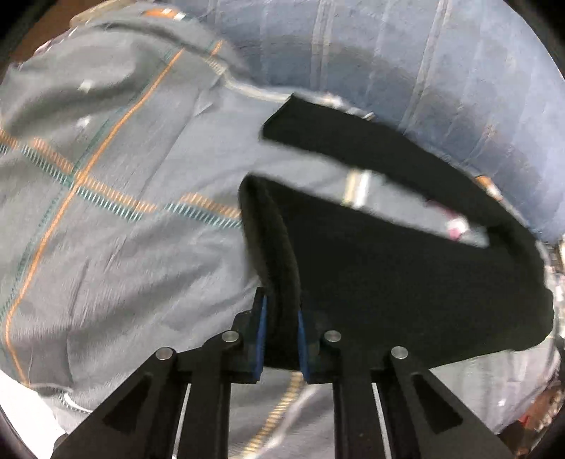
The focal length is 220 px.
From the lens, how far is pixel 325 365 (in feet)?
0.220

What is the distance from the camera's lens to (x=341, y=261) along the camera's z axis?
14.5cm

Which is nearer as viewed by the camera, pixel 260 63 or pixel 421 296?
pixel 421 296

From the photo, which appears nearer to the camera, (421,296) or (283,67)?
(421,296)

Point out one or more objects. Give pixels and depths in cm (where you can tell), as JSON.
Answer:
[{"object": "grey patterned bedspread", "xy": [123, 247], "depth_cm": 12.5}, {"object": "large blue plaid pillow", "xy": [441, 71]}]

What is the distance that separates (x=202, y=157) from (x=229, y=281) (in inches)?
4.55

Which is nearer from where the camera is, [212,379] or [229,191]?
[212,379]

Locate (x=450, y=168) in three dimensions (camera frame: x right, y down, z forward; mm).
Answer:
(237, -96, 228)

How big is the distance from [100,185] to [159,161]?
6.2 centimetres

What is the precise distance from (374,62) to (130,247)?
1.173 ft

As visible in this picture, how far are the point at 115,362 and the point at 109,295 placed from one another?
5.0 centimetres

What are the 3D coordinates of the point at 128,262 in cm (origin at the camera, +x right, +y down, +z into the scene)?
(-10.9, 1.9, 12.5)

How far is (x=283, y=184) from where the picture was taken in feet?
0.549

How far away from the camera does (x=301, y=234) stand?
14.9 centimetres

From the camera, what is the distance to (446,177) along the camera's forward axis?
214mm

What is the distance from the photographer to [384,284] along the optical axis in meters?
0.141

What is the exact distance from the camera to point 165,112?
170 mm

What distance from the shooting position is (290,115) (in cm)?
22.3
